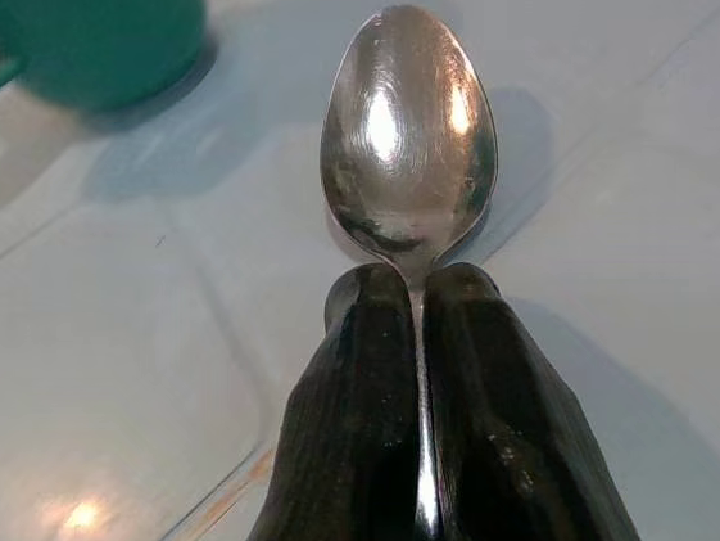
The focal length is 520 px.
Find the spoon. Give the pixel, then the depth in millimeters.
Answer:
[408, 138], 115 millimeters

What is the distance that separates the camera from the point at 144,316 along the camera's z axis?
0.13 metres

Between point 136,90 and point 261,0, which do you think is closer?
point 136,90

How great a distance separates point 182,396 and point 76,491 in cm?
2.6

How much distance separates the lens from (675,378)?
0.09m

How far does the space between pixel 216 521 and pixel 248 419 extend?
0.061ft

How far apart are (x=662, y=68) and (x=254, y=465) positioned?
141 mm

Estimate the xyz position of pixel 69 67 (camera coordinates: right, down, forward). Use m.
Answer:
(-0.087, -0.061, 0.155)

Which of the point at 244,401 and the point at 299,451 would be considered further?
the point at 244,401

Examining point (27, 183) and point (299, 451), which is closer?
point (299, 451)

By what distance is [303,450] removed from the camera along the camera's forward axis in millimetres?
61

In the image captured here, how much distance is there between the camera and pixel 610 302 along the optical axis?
4.01 inches

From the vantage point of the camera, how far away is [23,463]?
11.0 cm

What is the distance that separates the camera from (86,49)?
0.15 metres

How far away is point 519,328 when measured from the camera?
0.08 metres

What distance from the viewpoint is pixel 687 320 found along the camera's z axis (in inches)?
3.83

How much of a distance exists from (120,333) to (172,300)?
0.57 inches

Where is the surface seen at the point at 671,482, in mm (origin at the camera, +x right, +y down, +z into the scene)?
(50, 34, 83)
